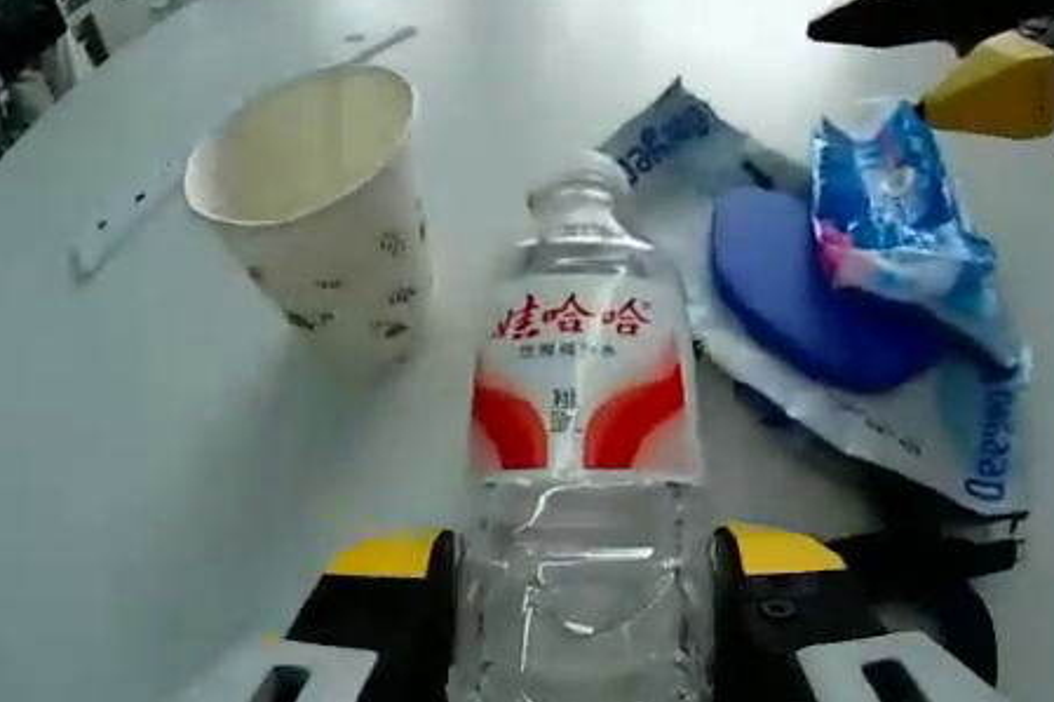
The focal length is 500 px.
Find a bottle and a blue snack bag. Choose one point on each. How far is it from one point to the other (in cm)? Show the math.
Bottle: at (583, 602), depth ≈ 8.1 cm
Blue snack bag: at (890, 207), depth ≈ 18.5 cm
Difference in the image plane ≈ 17.2 cm
Depth difference = 18.5 - 8.1 = 10.4 cm
Distance = √(difference in the image plane² + depth difference²) = √(17.2² + 10.4²) = 20.1 cm
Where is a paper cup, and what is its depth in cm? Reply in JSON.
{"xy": [301, 184], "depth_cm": 14.0}
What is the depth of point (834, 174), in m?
0.199
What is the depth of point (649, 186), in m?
0.197
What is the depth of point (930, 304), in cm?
14.5
